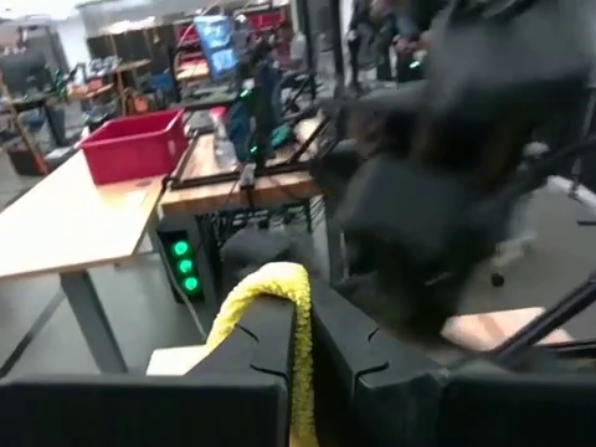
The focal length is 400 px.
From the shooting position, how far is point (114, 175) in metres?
1.861

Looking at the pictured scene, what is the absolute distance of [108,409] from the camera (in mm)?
33

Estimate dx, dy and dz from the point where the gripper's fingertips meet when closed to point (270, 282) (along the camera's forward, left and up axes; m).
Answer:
(-0.015, 0.007, 0.006)

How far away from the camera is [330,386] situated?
0.243 ft

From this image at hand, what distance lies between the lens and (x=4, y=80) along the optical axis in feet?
13.021

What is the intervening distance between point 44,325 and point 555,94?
2805 mm

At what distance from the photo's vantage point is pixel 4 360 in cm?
208.5

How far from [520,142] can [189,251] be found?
85.37 inches

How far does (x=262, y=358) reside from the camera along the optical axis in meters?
0.063

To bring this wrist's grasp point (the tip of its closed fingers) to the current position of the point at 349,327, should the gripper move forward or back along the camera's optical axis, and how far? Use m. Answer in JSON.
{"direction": "back", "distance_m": 0.034}

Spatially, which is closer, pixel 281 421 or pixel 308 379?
pixel 281 421

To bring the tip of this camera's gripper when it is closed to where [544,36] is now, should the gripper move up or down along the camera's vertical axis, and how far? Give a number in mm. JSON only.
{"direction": "up", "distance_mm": 101}

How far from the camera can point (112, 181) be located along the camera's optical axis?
73.79 inches

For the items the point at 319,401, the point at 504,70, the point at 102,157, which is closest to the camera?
the point at 319,401

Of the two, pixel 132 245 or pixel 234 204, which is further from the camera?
pixel 234 204

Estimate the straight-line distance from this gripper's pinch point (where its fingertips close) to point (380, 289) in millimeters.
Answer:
111

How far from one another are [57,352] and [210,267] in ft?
3.277

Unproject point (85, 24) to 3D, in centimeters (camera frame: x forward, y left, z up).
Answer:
(431.0, 239.7, 224.4)

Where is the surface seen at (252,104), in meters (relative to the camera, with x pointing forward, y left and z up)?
(1.612, 0.186, 0.477)

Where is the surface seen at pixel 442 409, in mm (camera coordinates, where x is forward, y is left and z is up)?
(40, -14, -18)

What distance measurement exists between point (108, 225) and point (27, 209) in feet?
1.925

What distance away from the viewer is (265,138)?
1712 mm

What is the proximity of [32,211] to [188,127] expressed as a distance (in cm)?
91.7

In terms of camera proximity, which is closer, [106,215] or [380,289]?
[380,289]

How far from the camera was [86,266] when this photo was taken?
1.211 m

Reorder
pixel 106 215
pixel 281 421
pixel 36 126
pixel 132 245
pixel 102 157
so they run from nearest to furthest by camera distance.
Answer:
1. pixel 281 421
2. pixel 132 245
3. pixel 106 215
4. pixel 102 157
5. pixel 36 126

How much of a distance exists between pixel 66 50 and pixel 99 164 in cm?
355.2
